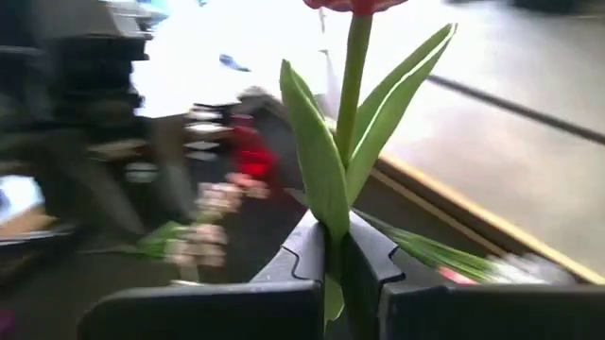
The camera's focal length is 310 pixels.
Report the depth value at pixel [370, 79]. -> It's about 213.8 cm away.
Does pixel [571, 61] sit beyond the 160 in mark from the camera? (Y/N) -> N
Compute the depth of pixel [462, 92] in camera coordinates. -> Depth: 188.8 cm.
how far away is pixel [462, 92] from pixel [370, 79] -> Around 59.9 cm.
